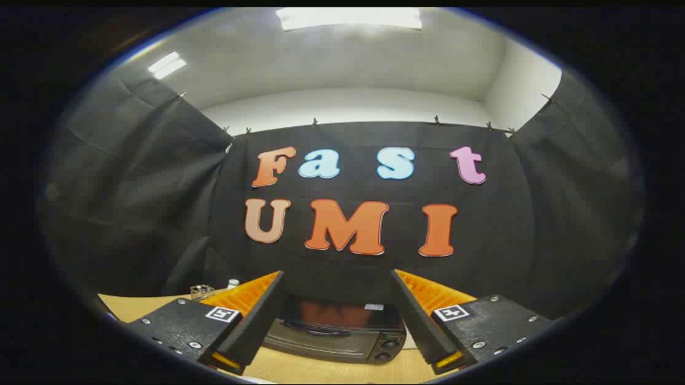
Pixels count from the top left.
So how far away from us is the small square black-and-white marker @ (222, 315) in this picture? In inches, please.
It's 2.6in away.
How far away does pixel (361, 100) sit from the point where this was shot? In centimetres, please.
Looks like 209.7cm.
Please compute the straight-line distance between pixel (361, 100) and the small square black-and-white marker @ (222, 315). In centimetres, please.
approx 242.6cm
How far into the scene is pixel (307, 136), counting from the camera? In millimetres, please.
Looks like 1216mm.
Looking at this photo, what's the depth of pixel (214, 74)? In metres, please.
It's roughly 1.722m from the lens.
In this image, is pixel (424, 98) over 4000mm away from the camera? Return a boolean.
False
